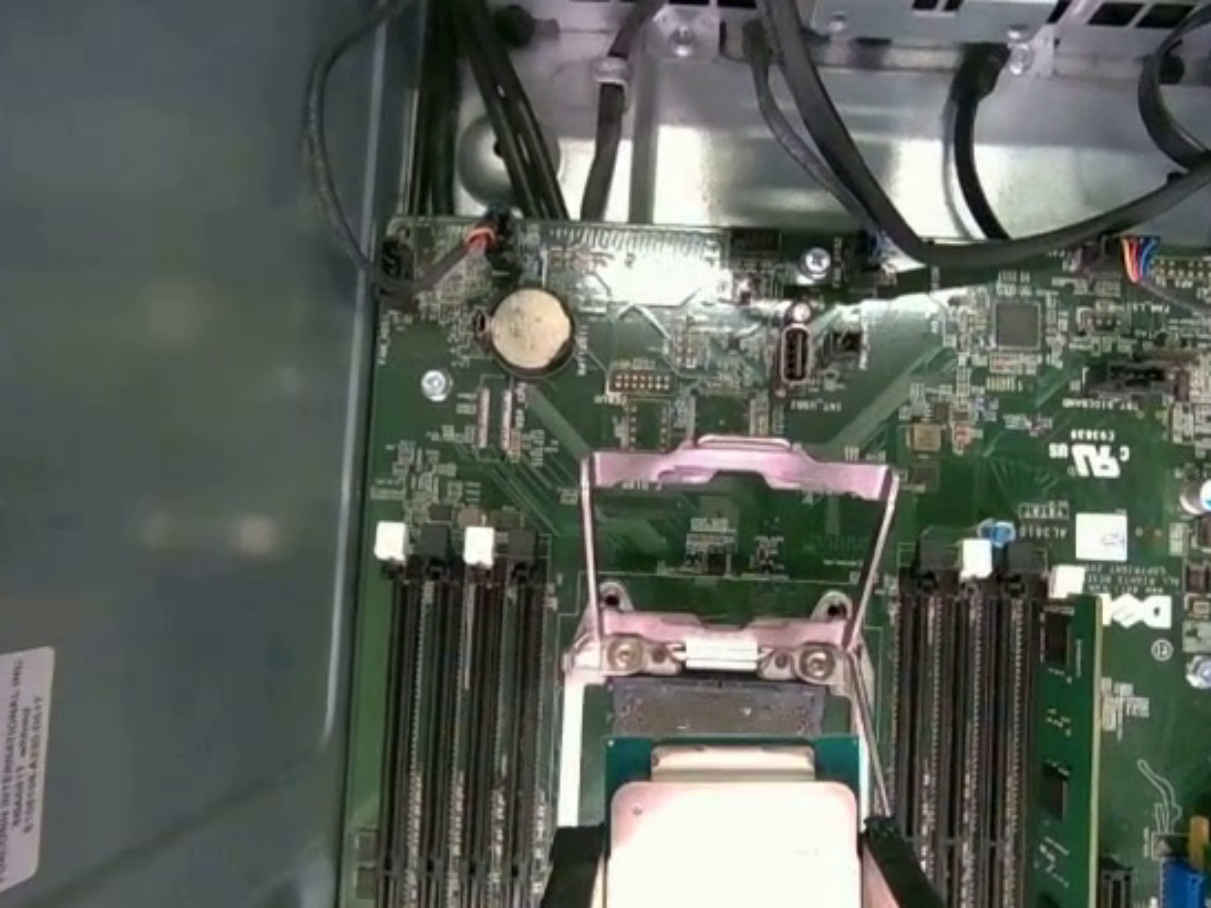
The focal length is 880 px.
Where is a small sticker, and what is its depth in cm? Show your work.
Pixel: (14, 681)
Edge pixels: (15, 654), (15, 884)
Size in pixels = 884 - 654 = 230 px
Physical size ≈ 3.0 cm
Depth = focal length × physical size / size in pixels = 880 × 3.0 / 230 = 11.5 cm
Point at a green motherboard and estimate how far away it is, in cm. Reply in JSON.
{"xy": [1092, 430], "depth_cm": 22.1}
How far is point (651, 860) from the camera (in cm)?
14.7
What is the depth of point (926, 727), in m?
0.213
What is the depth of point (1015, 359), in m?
0.222
